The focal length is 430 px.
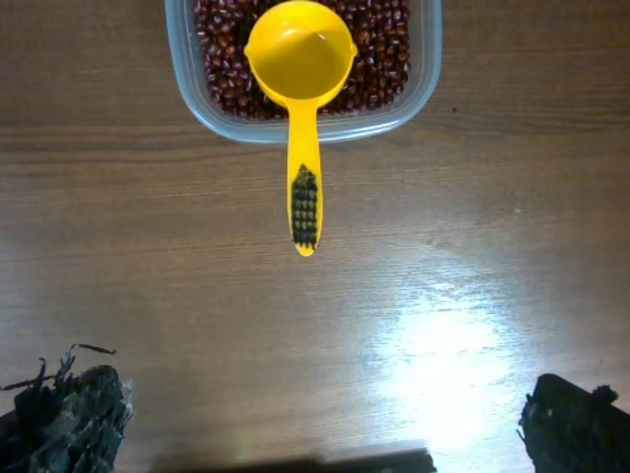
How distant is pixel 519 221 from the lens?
1.208 feet

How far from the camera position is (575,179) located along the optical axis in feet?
1.18

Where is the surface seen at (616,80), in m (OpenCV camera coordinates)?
(0.248, -0.128, 0.339)

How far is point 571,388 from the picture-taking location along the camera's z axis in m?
0.08

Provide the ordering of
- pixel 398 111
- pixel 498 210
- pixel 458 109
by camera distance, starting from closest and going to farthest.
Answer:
1. pixel 398 111
2. pixel 458 109
3. pixel 498 210

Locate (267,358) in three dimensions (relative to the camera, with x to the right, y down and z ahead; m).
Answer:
(-0.043, 0.111, 0.391)

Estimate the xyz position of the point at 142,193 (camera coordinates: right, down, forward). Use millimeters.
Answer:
(-137, -34, 343)

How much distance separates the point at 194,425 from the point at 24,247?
21.6cm

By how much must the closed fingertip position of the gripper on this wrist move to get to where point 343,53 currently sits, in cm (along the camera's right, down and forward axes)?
(1.5, -15.0, 17.3)

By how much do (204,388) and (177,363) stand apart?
0.114 ft

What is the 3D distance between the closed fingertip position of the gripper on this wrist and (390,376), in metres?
0.33

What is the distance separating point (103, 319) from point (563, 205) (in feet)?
1.36

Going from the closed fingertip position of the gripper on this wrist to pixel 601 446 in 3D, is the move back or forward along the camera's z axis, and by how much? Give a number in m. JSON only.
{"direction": "back", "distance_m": 0.025}

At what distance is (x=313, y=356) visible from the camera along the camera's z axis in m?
0.39

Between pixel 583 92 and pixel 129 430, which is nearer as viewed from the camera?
pixel 583 92

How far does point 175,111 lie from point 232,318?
0.18 metres

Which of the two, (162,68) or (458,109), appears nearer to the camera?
(162,68)

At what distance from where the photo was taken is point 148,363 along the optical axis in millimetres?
385

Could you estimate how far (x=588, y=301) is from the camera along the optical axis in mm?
396

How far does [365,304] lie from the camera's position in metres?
0.38

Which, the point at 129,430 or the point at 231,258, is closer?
the point at 231,258

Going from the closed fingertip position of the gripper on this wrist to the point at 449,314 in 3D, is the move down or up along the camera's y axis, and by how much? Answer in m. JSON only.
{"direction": "down", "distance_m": 0.037}

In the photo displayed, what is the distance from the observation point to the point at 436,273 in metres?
0.38

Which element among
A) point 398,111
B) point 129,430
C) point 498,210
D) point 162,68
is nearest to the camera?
point 398,111

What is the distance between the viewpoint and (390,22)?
0.28 meters

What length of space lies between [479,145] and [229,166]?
20.5 centimetres

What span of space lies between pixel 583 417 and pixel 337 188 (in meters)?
0.29
